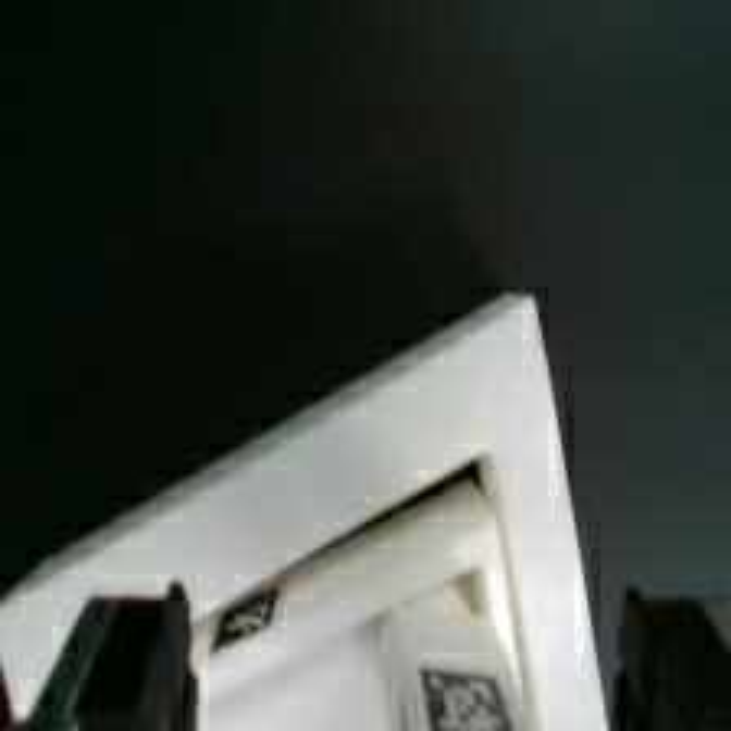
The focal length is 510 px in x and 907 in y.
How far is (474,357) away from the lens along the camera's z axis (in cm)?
15.2

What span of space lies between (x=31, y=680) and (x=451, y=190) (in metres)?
0.16

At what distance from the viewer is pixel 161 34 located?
16.8cm

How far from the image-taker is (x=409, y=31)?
17.3 cm

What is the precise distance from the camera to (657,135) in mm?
178

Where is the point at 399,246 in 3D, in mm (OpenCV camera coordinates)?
(10, -22, 176)

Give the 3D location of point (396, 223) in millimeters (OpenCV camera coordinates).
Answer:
(9, -26, 176)

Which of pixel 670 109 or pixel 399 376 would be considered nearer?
pixel 399 376

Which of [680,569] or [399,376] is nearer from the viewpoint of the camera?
[399,376]

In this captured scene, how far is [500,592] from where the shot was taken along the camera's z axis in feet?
0.51

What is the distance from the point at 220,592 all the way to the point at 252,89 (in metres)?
0.09

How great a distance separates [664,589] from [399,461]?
108mm

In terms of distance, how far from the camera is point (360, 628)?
0.18m

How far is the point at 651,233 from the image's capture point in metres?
0.18

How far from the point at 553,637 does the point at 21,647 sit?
15.9 cm

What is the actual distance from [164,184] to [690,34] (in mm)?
180

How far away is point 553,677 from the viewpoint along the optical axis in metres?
0.16

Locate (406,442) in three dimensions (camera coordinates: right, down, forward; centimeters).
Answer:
(1.0, 1.4, 15.1)

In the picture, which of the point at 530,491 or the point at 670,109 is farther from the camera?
the point at 670,109

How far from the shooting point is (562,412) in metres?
0.18
